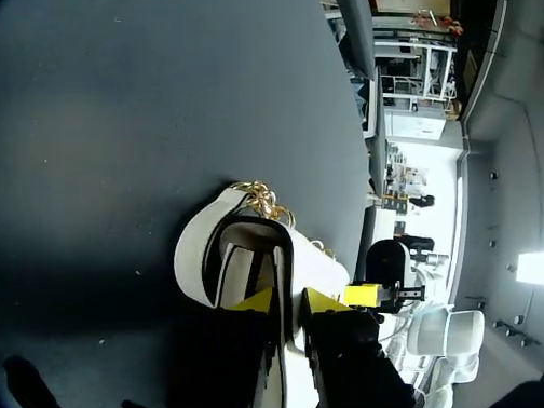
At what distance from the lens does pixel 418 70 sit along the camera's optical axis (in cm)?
278.6

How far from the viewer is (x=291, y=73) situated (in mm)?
191

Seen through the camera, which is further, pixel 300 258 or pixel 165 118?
pixel 300 258

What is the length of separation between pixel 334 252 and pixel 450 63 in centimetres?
396.6

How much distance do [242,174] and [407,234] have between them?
5288mm

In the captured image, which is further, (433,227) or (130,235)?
(433,227)

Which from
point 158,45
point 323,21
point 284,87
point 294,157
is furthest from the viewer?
point 323,21

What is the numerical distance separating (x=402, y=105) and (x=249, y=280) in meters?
4.88

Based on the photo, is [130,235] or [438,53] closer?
[130,235]

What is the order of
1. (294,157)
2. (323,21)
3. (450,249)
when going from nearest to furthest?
(294,157)
(323,21)
(450,249)

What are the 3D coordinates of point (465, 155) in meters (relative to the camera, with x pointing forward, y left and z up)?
(4.307, -5.049, 1.318)

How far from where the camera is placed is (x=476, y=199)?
398.7cm

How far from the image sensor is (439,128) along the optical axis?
12.720 ft

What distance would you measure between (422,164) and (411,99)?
91.50 inches

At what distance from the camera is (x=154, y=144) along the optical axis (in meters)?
0.09

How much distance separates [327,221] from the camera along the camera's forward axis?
1.120 ft

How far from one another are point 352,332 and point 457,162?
6.80m

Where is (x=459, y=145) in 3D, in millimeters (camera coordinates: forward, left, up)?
(4227, -4718, 1552)

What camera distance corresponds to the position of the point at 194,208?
11.6 cm

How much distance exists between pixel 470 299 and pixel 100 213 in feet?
21.40

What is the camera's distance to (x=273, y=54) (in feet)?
0.52

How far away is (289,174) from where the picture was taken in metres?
0.21

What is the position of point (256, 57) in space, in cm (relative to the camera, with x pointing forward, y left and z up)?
(14.1, 1.3, 10.6)
